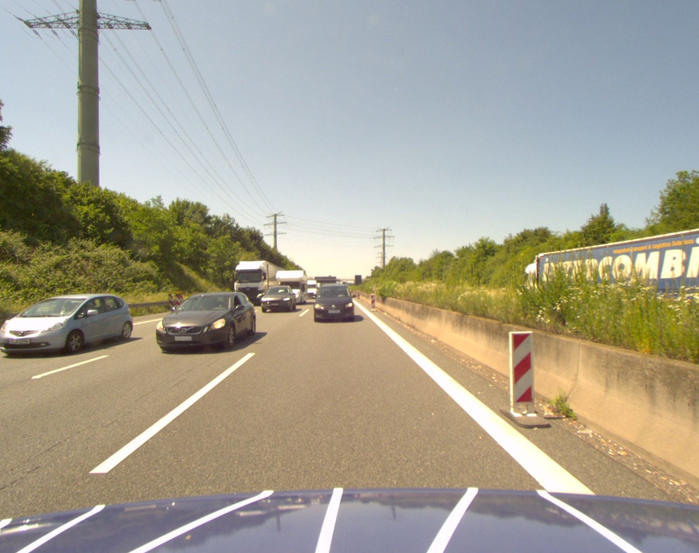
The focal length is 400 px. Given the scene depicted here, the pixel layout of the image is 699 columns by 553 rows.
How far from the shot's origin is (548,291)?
6.32 metres

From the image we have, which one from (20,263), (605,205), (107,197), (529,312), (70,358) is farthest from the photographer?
(605,205)

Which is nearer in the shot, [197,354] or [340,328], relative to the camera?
[197,354]

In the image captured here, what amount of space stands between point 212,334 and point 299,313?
1442 cm

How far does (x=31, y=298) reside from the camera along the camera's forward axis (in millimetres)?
20526

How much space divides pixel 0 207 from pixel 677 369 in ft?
115

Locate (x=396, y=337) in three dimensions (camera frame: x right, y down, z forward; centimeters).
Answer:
(140, 189, 1212)

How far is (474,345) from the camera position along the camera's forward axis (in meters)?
7.85

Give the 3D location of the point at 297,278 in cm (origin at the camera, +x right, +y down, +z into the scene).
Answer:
(-463, 26, 3459)

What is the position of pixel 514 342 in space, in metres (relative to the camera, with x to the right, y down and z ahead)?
(2.53, 1.02, 6.20)

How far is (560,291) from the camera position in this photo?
6.45 metres

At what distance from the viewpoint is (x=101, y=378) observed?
24.4 ft

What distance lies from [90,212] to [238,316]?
3122 centimetres

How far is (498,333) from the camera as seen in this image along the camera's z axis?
684 cm

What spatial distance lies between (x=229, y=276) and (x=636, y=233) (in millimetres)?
50328

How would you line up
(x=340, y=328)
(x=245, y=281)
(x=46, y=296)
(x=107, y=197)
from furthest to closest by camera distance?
(x=107, y=197)
(x=245, y=281)
(x=46, y=296)
(x=340, y=328)

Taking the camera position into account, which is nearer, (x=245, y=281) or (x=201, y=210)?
(x=245, y=281)

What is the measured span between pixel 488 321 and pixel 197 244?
5139 centimetres

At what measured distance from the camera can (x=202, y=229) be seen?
5694 centimetres

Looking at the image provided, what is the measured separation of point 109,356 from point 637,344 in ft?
35.8

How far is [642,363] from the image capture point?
13.7 feet

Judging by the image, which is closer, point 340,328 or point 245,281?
point 340,328

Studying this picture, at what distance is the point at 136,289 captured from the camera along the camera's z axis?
30786 mm
